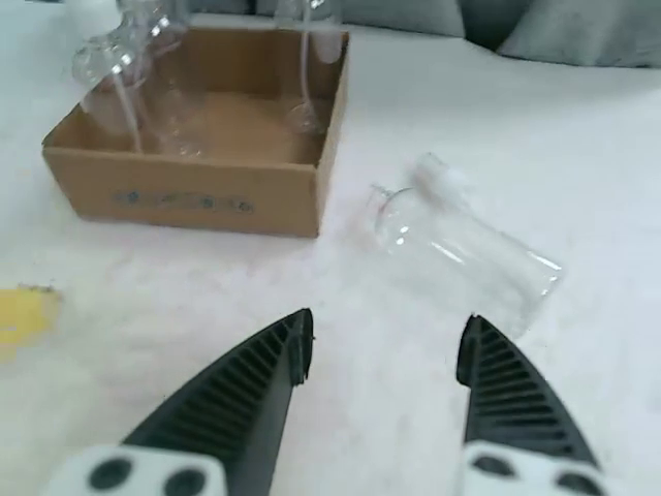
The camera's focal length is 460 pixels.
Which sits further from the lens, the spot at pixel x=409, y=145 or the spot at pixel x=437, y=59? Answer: spot at pixel x=437, y=59
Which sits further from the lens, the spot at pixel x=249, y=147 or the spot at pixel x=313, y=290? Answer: spot at pixel x=249, y=147
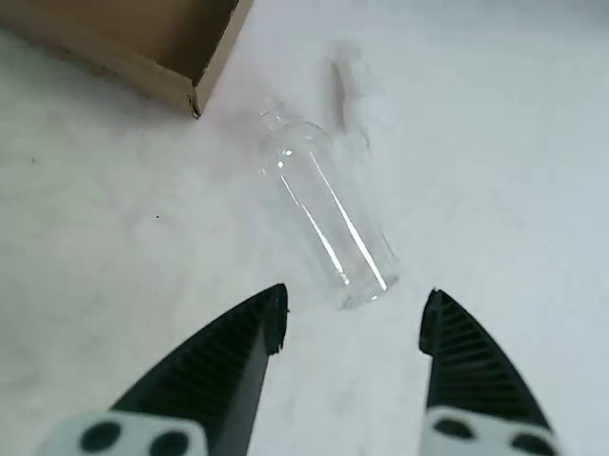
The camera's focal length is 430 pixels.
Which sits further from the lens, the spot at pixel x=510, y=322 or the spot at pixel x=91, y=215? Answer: spot at pixel x=510, y=322
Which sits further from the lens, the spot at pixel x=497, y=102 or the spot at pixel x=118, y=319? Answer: spot at pixel x=497, y=102
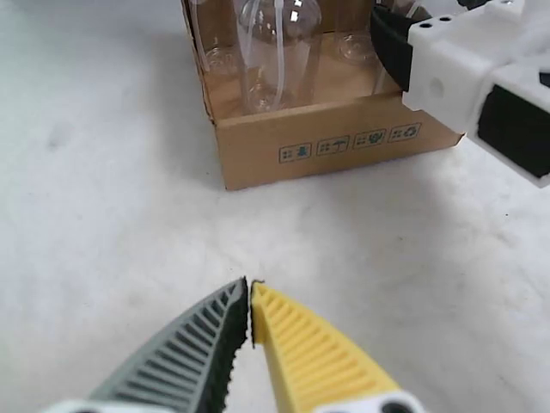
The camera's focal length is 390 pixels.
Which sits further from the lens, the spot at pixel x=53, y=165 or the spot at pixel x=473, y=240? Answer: spot at pixel x=53, y=165
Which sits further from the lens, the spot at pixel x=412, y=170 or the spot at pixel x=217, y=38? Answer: spot at pixel x=217, y=38
